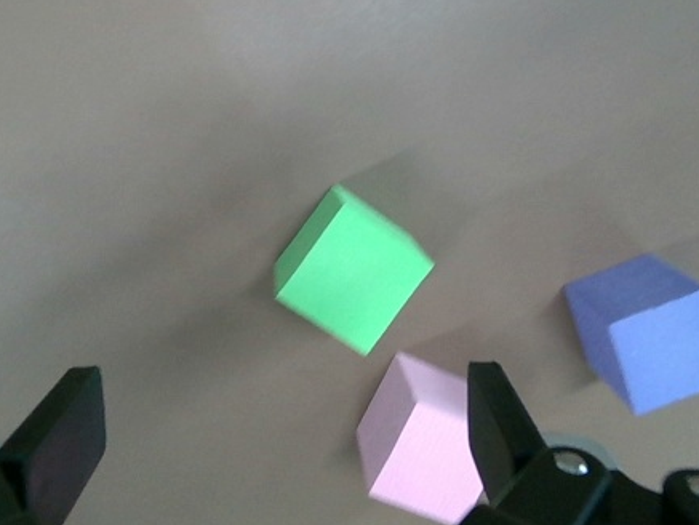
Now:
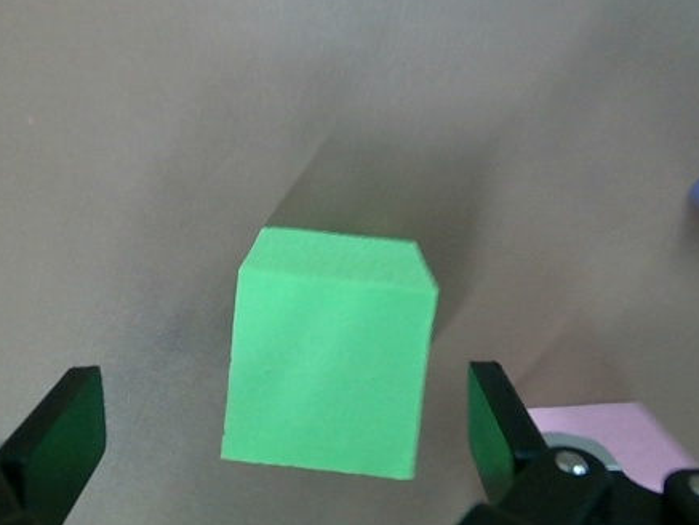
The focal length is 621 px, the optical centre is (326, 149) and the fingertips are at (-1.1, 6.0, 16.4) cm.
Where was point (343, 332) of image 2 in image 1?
[376, 263]
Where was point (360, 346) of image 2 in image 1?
[380, 274]
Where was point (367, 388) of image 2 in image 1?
[372, 296]
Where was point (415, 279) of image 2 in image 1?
[420, 255]
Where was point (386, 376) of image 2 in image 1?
[384, 296]
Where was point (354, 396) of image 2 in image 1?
[363, 297]
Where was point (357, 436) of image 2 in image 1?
[353, 318]
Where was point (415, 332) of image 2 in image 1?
[411, 280]
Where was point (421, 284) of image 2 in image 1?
[424, 258]
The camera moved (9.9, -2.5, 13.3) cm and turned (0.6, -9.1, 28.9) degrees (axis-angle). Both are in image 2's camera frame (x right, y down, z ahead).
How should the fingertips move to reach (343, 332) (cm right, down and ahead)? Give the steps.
Same point in image 1: (376, 263)
Lens distortion: small
Without the rotation = (376, 263) rotated by (-0.6, 9.1, -28.9) degrees = (526, 209)
Disparity in x = 526 - 343 = 183 px
Pixels from centre = 526 - 326 = 200 px
Depth = (focal length × move right - pixels from centre × move ahead) / disparity = (621 × 9.9 - 200 × 13.3) / 183 = (6147.9 - 2660) / 183 = 3487.9 / 183 = 19.1 cm
Right of the camera = (x - centre x) × depth / focal length = (343 - 326) × 19.1 / 621 = 0.5 cm
Down from the camera = (y - centre y) × depth / focal length = (332 - 149) × 19.1 / 621 = 5.6 cm
From the fingertips = (right, down, depth) - fingertips = (0.5, 5.6, 19.1) - (-1.1, 6.0, 16.4) = (1.6, -0.4, 2.7) cm
Would the fingertips close on that exact spot? no
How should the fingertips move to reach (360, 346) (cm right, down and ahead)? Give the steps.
Same point in image 1: (380, 274)
Lens distortion: small
Without the rotation = (380, 274) rotated by (-0.6, 9.1, -28.9) degrees = (536, 217)
Disparity in x = 536 - 360 = 176 px
Pixels from centre = 536 - 326 = 210 px
Depth = (focal length × move right - pixels from centre × move ahead) / disparity = (621 × 9.9 - 210 × 13.3) / 176 = (6147.9 - 2793) / 176 = 3354.9 / 176 = 19.1 cm
Right of the camera = (x - centre x) × depth / focal length = (360 - 326) × 19.1 / 621 = 1.0 cm
Down from the camera = (y - centre y) × depth / focal length = (346 - 149) × 19.1 / 621 = 6.1 cm
From the fingertips = (right, down, depth) - fingertips = (1.0, 6.1, 19.1) - (-1.1, 6.0, 16.4) = (2.1, 0.1, 2.7) cm
Would the fingertips close on that exact spot? no
